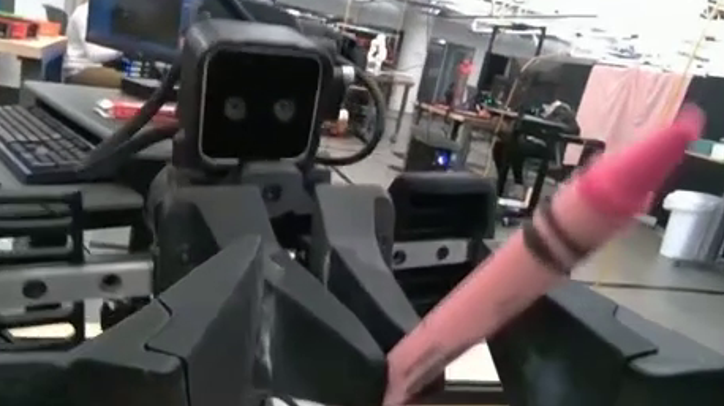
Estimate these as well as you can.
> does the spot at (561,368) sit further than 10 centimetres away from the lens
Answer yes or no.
No.
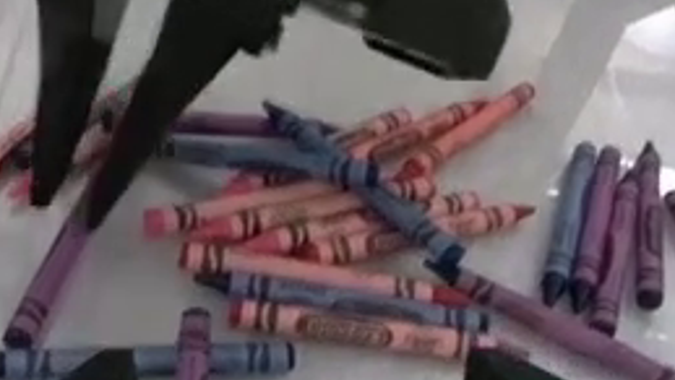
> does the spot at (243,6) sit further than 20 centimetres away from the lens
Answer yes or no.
Yes.
